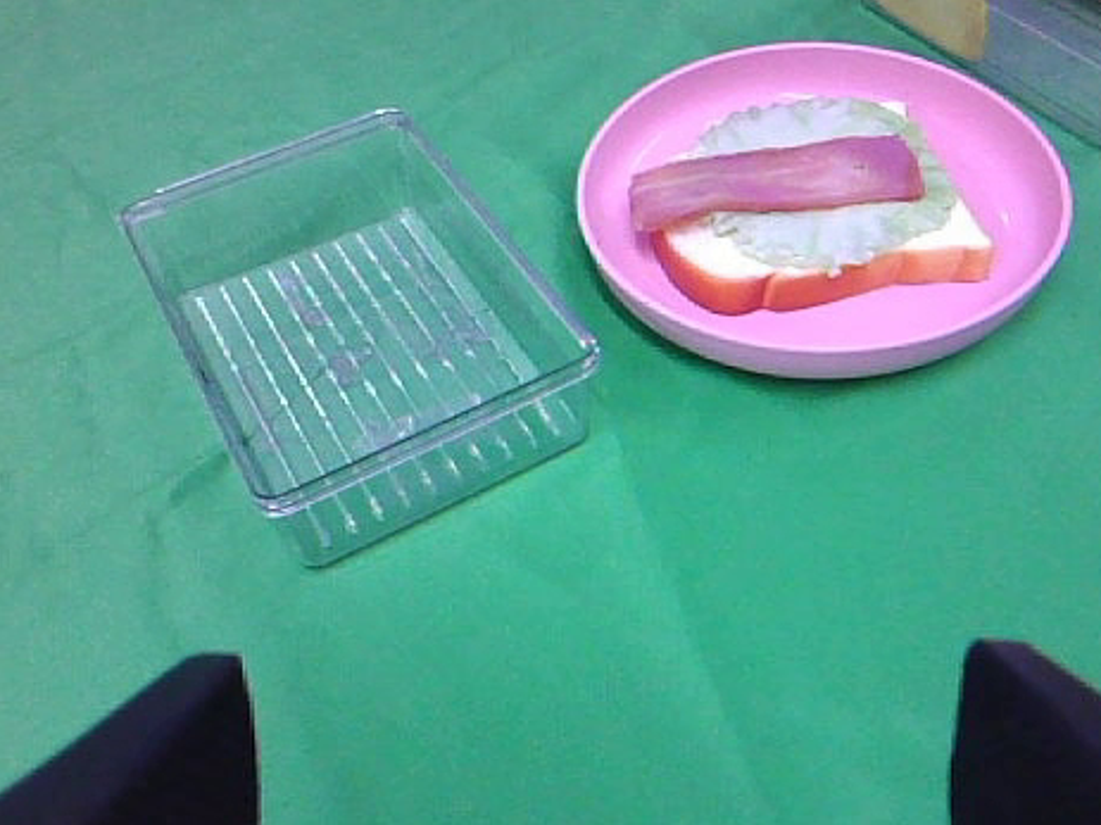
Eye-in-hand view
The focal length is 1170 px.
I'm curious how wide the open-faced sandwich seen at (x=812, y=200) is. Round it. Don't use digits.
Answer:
fourteen centimetres
